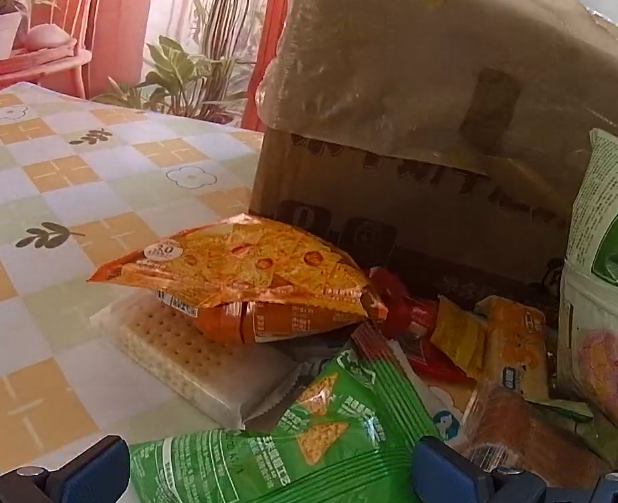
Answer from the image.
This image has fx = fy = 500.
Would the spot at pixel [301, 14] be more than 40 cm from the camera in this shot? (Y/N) N.
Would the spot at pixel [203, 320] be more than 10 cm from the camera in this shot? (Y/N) Y.
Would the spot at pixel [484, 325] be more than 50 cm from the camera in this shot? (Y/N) N.
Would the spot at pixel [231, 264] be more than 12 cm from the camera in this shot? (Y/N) Y.
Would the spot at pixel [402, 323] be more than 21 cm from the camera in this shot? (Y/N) Y.
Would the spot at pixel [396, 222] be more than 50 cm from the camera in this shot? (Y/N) N.
